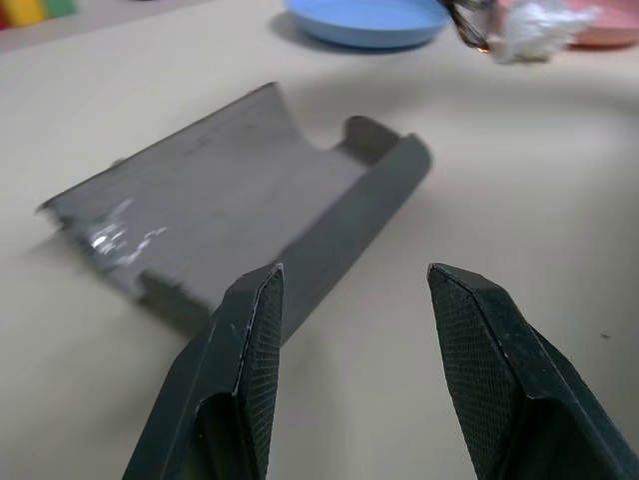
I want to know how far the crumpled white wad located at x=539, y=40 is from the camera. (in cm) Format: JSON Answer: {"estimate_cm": 36.9}
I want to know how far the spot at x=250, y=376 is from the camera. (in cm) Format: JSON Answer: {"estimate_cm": 6.5}
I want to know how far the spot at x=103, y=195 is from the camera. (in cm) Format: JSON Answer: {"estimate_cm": 18.1}
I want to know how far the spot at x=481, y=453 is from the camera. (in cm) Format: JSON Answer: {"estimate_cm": 7.2}
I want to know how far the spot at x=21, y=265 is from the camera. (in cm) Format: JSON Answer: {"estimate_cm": 17.4}
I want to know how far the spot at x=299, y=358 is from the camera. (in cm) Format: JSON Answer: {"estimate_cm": 14.6}
